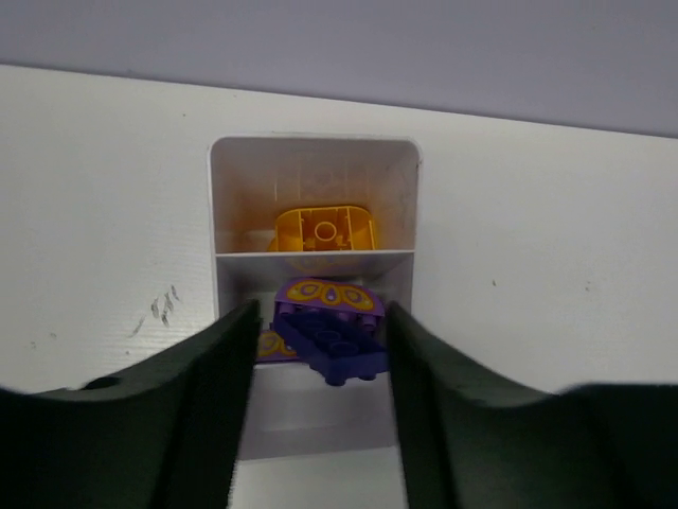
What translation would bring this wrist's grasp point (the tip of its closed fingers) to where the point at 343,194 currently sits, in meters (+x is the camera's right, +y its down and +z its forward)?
(0.010, -0.055, 0.097)

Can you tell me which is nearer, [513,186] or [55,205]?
[55,205]

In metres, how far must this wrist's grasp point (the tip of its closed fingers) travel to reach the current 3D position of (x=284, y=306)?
0.087

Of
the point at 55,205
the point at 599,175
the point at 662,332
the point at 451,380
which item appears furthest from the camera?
the point at 599,175

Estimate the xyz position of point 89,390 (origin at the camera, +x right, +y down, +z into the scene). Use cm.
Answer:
(-4.2, 2.3, 6.9)

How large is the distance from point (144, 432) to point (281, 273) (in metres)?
0.169

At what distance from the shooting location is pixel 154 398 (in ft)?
0.213

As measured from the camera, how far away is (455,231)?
12.99 inches

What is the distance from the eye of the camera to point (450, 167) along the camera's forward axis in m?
0.343

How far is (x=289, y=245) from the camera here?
0.862ft

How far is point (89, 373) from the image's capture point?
270 mm

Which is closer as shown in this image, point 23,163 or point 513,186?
point 23,163

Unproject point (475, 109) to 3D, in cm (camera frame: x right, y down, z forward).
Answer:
(11.8, -12.6, 35.3)

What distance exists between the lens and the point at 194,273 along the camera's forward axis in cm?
29.4

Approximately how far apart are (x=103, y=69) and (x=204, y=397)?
1.072ft

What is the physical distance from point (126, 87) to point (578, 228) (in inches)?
15.07

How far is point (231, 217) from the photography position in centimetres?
21.9

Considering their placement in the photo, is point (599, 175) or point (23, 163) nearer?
point (23, 163)

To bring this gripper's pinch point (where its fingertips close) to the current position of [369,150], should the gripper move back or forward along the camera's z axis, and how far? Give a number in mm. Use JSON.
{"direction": "forward", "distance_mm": 45}

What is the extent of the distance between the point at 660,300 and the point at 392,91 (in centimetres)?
28.2

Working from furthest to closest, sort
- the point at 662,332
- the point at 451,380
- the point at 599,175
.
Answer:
the point at 599,175 > the point at 662,332 > the point at 451,380

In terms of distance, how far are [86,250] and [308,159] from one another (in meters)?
0.188

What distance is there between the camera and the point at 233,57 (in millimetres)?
315

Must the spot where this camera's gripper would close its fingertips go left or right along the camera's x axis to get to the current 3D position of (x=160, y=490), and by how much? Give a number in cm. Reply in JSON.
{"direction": "left", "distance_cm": 2.5}

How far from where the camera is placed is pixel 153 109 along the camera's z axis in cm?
31.6

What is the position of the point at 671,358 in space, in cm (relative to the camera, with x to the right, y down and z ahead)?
(26.9, 8.2, 33.1)

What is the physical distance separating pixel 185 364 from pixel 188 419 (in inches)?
0.48
